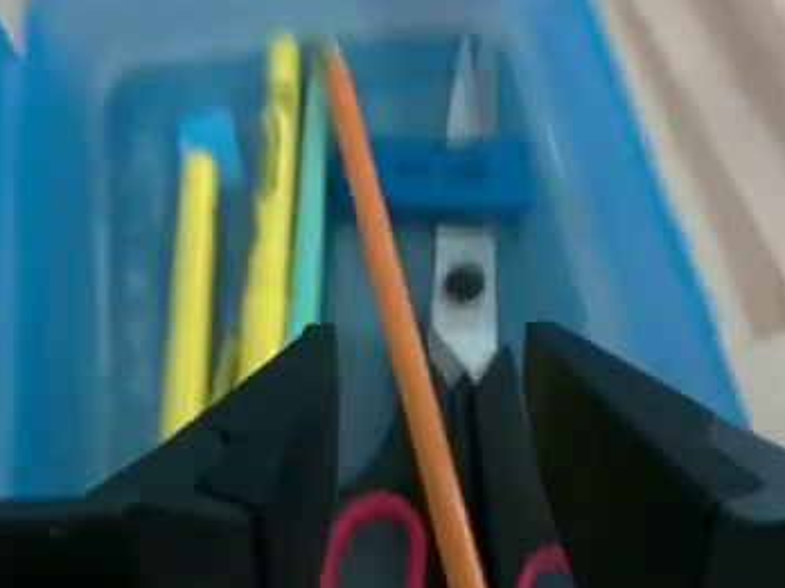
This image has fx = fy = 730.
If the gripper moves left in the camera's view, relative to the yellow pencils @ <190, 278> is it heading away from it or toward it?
Toward it.
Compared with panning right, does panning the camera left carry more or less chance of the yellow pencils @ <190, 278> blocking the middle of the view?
More.
